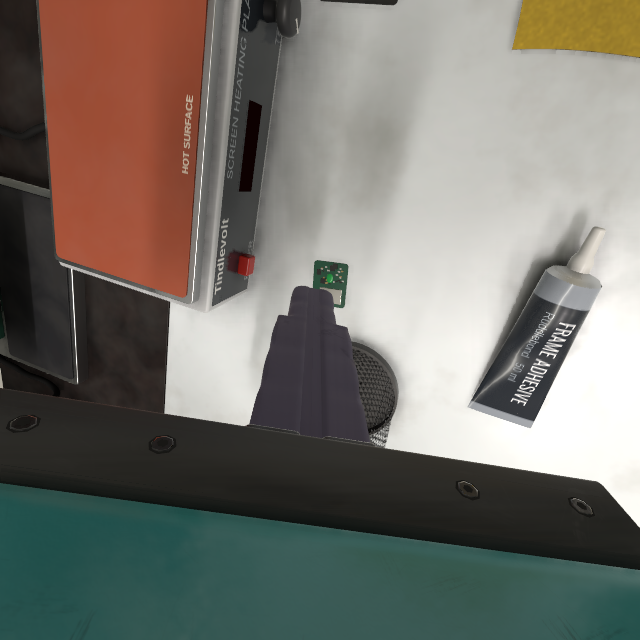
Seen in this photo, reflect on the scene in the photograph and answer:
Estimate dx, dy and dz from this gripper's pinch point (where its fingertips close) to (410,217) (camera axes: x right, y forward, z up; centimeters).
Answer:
(6.6, 4.3, 6.2)

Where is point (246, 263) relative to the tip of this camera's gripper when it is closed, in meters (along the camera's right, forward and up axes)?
(-0.046, 0.058, 0.033)

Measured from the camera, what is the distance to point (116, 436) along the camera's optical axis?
0.223 feet

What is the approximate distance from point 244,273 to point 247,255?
0.01 m

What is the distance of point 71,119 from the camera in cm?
22.3

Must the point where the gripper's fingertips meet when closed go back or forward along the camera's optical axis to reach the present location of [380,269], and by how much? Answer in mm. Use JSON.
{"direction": "forward", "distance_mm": 60}

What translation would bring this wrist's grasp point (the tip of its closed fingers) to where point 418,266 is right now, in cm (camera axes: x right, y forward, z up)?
(7.3, 5.1, 3.0)

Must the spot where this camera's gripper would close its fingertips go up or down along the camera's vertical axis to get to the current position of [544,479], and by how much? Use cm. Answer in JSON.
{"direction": "down", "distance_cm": 4.1}

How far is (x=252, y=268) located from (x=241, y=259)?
0.036 ft

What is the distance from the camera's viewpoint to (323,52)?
23.6cm

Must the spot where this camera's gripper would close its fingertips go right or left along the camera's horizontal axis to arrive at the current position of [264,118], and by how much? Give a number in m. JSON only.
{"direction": "left", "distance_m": 0.030}

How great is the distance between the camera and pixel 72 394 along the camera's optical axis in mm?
413

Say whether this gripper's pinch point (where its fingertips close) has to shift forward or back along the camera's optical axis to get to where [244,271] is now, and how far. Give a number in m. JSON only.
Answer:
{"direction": "forward", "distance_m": 0.060}

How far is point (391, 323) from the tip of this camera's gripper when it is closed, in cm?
9.2

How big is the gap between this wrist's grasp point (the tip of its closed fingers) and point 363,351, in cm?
8.8

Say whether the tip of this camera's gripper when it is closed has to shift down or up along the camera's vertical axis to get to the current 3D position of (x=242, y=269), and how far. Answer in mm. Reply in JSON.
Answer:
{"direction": "up", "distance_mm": 29}

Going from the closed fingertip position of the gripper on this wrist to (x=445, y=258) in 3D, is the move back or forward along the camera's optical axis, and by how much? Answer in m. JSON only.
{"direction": "forward", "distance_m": 0.044}

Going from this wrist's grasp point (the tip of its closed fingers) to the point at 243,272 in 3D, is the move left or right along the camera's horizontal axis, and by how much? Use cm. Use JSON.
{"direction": "left", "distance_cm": 4.9}

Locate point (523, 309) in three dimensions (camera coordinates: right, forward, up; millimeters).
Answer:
(129, 240, 7)
